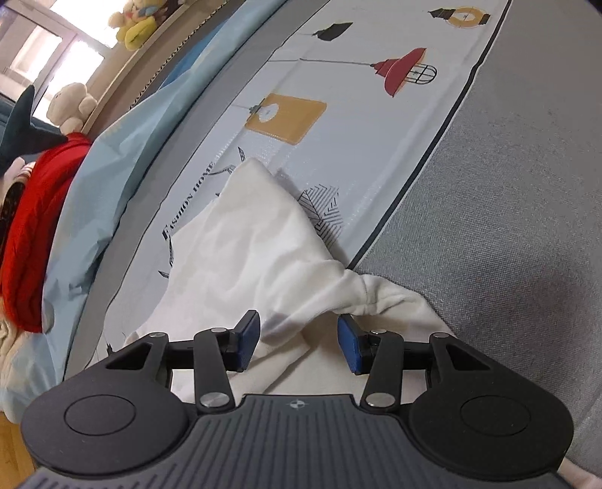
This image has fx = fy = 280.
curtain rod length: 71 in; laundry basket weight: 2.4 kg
Tell me the distance between the camera and the printed mat near (376,112). In inches, please. Round it. Answer: approximately 9 inches
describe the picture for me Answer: a black two-fingered gripper is reaching toward a crumpled white cloth lying on a printed mat over a grey surface, with soft toys and a window in the background.
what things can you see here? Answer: a white cloth, a mat with printed lamps and clocks, a grey padded surface, a light blue cloth, something red, some plush toys and a black gripper.
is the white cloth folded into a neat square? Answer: no, it's crumpled
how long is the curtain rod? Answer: 71 in
Measure how far pixel (343,86) and pixel (306,93) are from each other. In inches, please. Round it. Answer: approximately 2 inches
Which has the lower depth value, pixel (375,111) or pixel (275,47)? Answer: pixel (375,111)
What's the length of the vector from pixel (392,75) to the printed mat near (376,112), in inches? Round it. Answer: approximately 2 inches
